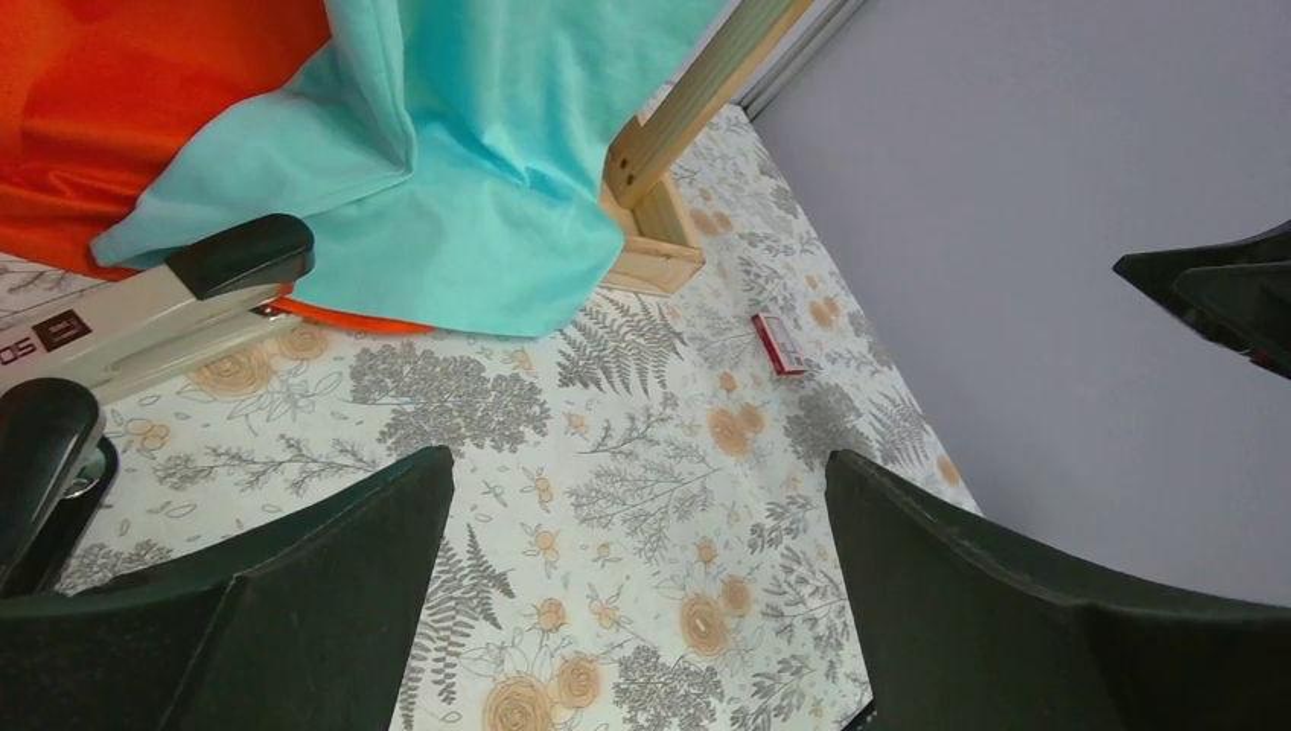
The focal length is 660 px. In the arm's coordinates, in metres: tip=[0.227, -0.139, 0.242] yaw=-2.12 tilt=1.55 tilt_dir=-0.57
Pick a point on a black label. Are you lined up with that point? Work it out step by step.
Black label: at (64, 328)
Where the gripper would land, going straight down: (350, 675)
Error right in the picture ~ -0.155 m
Error up in the picture ~ 0.102 m
Picture right, in the arm's axes = (cos(yaw), sin(yaw)) = (cos(-2.12), sin(-2.12)) = (-0.522, -0.853)
Picture up, in the arm's axes = (-sin(yaw), cos(yaw)) = (0.853, -0.522)
Move = error right * picture right + error up * picture up = -0.155 * (-0.522, -0.853) + 0.102 * (0.853, -0.522) = (0.168, 0.079) m
Goal = tip + move = (0.227, -0.139) + (0.168, 0.079) = (0.395, -0.060) m
Length of the move = sqrt(0.168**2 + 0.079**2) = 0.186 m
Lined up (within 0.02 m)? 0.186 >= 0.02, so no
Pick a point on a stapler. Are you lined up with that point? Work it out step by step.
Stapler: at (159, 323)
Where the gripper would land, going straight down: (350, 675)
Error right in the picture ~ -0.128 m
Error up in the picture ~ 0.116 m
Picture right, in the arm's axes = (cos(yaw), sin(yaw)) = (cos(-2.12), sin(-2.12)) = (-0.522, -0.853)
Picture up, in the arm's axes = (-sin(yaw), cos(yaw)) = (0.853, -0.522)
Move = error right * picture right + error up * picture up = -0.128 * (-0.522, -0.853) + 0.116 * (0.853, -0.522) = (0.166, 0.049) m
Goal = tip + move = (0.227, -0.139) + (0.166, 0.049) = (0.393, -0.090) m
Length of the move = sqrt(0.166**2 + 0.049**2) = 0.173 m
Lined up (within 0.02 m)? 0.173 >= 0.02, so no
